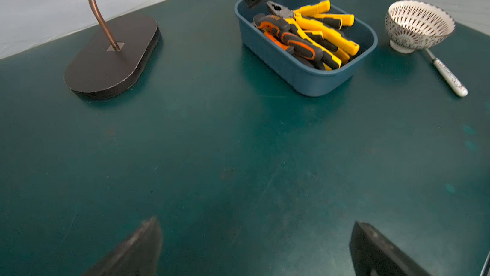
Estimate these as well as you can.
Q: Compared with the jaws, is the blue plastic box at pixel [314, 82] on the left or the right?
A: Right
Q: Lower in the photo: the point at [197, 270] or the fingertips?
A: The point at [197, 270]
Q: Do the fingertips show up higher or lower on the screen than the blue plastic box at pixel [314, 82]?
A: Lower
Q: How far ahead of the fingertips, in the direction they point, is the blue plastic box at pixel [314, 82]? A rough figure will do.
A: 24 cm
